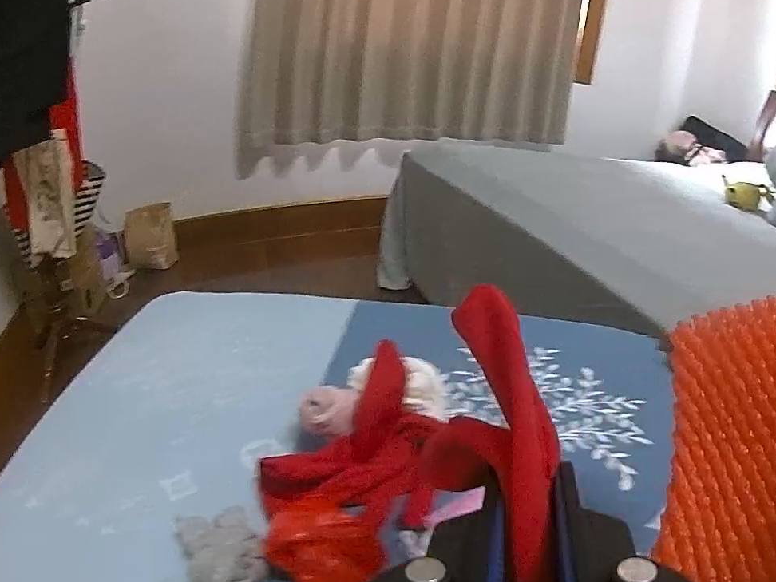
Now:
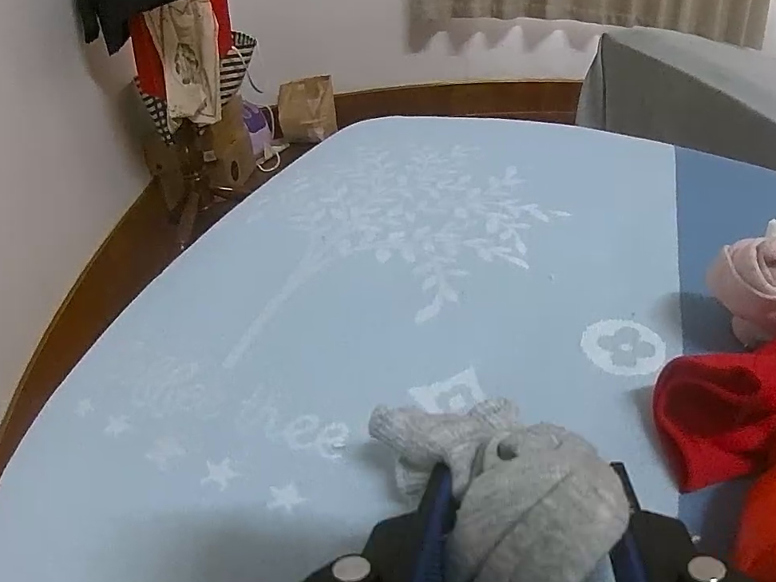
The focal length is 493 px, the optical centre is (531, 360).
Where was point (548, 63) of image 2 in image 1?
[363, 180]
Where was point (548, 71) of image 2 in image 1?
[364, 188]
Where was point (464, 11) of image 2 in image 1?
[285, 138]
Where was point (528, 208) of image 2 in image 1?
[240, 370]
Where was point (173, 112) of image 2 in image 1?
[36, 248]
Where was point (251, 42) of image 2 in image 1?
[101, 174]
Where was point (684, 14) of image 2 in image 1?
[487, 120]
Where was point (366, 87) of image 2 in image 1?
[202, 213]
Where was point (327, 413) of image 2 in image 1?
[126, 494]
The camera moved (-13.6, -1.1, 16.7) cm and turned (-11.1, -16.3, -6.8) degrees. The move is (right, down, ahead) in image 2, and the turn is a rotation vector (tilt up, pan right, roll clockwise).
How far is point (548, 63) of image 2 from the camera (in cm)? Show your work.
Match in image 1: (363, 180)
Lens distortion: too large to triangulate
Depth ≈ 180.4 cm
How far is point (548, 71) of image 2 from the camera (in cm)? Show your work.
Match in image 1: (364, 188)
Lens distortion: too large to triangulate
Depth ≈ 183.5 cm
